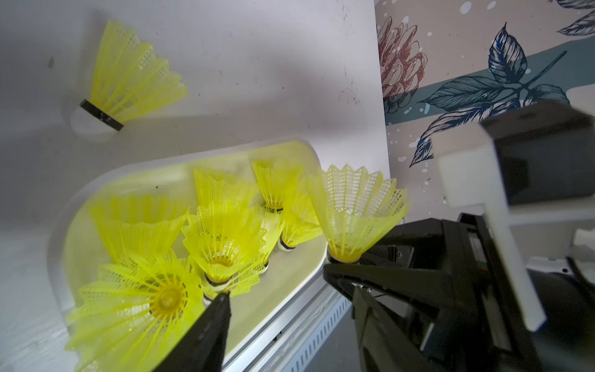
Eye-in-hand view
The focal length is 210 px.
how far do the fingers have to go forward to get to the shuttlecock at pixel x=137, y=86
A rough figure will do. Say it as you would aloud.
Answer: Eleven centimetres
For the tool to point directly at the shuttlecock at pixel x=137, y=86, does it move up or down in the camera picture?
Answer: Up
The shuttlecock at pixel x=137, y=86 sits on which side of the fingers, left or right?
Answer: Left
